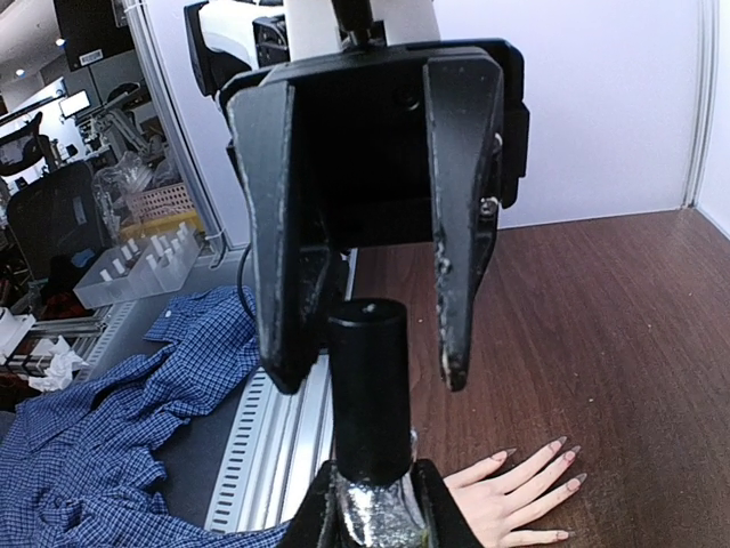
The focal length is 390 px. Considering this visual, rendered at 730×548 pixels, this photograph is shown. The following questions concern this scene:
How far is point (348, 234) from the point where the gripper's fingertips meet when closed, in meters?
0.083

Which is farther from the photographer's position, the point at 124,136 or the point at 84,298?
the point at 124,136

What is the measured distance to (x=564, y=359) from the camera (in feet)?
1.364

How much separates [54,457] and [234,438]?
0.307m

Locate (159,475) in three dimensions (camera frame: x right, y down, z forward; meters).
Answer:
(-0.236, 0.228, 0.348)

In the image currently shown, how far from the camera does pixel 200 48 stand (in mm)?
352

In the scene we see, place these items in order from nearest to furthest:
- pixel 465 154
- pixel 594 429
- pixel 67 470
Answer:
pixel 465 154
pixel 594 429
pixel 67 470

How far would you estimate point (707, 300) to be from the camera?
0.416 meters

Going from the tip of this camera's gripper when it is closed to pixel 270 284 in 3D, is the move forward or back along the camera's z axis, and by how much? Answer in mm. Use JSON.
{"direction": "back", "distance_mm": 23}

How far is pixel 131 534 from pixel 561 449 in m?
0.439

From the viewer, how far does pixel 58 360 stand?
0.526 m

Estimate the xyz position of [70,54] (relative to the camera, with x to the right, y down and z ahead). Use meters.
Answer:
(-0.580, -0.419, 0.509)

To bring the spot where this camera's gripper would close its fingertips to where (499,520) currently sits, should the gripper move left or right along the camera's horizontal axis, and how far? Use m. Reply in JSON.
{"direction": "right", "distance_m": 0.107}

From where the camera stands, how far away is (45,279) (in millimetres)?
1126

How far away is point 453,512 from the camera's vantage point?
2.64 inches

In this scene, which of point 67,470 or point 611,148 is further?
point 611,148

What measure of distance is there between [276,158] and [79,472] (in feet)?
1.682

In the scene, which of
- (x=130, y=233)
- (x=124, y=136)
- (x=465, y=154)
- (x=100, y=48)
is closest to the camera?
(x=465, y=154)

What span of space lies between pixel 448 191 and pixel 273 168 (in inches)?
1.53

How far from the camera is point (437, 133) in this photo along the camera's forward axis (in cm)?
8.1

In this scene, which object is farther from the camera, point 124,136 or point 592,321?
point 124,136

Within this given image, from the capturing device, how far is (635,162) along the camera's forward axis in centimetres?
61.7

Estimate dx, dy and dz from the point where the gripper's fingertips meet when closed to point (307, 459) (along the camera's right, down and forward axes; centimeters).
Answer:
(-6.9, 14.6, 28.5)

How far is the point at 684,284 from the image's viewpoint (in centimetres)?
45.3

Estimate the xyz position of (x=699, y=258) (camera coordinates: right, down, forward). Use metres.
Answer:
(0.552, -0.021, 0.486)

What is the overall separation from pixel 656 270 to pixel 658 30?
435mm

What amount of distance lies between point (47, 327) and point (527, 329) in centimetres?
96.2
